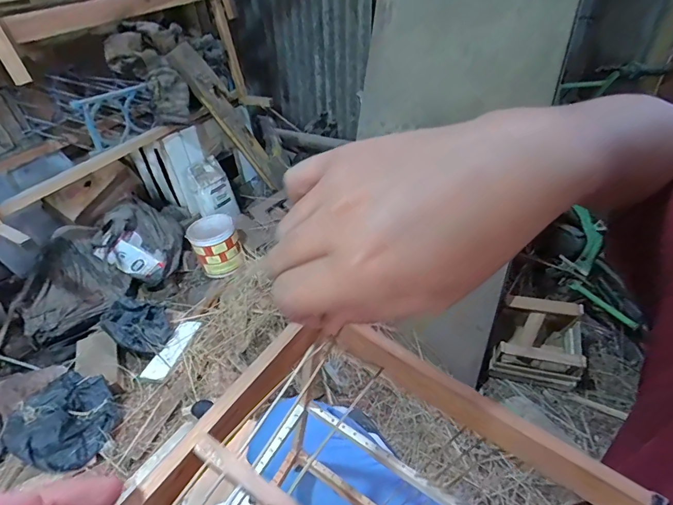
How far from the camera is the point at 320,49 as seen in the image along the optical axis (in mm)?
1904

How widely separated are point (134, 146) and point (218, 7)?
63.7 cm

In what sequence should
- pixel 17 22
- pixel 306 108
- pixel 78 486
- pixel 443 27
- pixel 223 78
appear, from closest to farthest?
pixel 78 486 < pixel 443 27 < pixel 17 22 < pixel 223 78 < pixel 306 108

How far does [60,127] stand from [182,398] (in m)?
1.145

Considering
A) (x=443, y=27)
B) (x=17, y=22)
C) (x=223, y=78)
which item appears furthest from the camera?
(x=223, y=78)

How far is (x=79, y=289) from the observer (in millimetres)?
1351

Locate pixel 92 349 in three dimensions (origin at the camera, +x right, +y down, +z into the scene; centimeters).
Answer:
(-75.4, 29.9, 118.2)

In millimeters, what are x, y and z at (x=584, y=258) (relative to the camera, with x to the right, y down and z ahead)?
(764, 18, 1181)

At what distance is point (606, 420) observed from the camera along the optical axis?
0.986 metres

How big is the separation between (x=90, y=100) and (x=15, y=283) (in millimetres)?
818

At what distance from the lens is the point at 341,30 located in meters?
1.768

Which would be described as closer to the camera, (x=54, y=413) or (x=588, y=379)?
(x=54, y=413)

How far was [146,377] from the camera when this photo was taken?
3.761 ft

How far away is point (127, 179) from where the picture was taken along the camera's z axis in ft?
5.405

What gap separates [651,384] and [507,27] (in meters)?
0.753

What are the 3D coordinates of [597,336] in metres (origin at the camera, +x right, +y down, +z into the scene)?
(0.825, 0.265, 1.209)

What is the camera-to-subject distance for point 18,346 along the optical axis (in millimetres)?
1259

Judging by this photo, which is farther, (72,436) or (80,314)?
(80,314)

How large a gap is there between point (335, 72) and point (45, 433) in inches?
72.39

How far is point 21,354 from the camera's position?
4.088 ft

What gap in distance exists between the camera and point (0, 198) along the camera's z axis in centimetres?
149.9

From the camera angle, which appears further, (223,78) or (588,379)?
(223,78)

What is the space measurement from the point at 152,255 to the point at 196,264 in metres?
0.173
